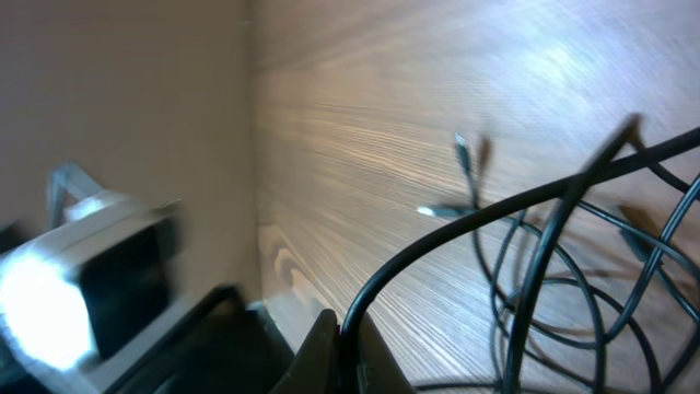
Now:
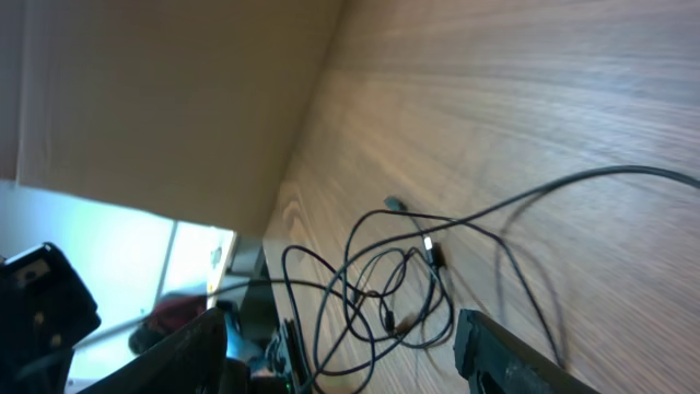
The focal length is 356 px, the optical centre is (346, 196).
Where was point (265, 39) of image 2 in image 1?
[168, 69]
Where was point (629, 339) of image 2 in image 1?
out of view
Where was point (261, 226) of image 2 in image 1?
[255, 286]
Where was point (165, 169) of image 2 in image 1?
hidden
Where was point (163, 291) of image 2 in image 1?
hidden
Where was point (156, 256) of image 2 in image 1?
hidden
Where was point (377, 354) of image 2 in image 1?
out of view
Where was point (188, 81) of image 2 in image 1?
[92, 155]
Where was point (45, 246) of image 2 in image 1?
moved
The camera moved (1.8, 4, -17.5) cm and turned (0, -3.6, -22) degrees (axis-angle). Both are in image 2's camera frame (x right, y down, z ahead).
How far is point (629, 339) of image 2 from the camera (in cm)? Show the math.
Same point in image 1: out of view, so can't triangulate
Estimated depth ≈ 20.2 cm
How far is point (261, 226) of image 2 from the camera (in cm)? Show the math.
Same point in image 1: (255, 286)
Lens distortion: small
Without the rotation = (255, 286) rotated by (0, 3.6, 22) degrees = (251, 249)
Shift in y = 249 - 226 = 23 px
Pixels from centre = 249 - 196 = 53 px
Depth = (focal length * move down - pixels from centre * move ahead) / shift = (356 * 4 - 53 * (-17.5)) / 23 = (1424 - (-927.5)) / 23 = 2351.5 / 23 = 102.2 cm
